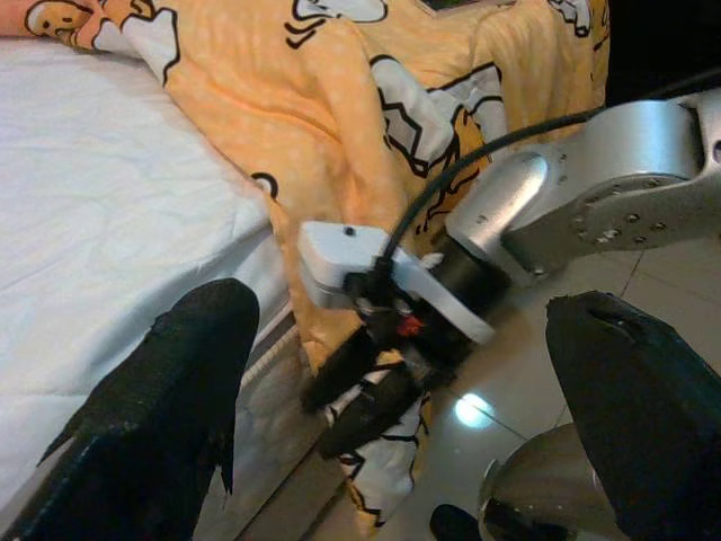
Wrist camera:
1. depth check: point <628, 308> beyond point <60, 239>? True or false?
false
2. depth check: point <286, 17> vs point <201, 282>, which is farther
point <286, 17>
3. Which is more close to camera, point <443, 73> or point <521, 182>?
point <521, 182>
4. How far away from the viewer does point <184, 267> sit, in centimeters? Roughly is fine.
35 centimetres
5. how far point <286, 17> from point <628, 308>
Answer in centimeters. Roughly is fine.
46 centimetres
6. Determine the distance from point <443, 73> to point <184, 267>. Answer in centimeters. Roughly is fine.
36 centimetres
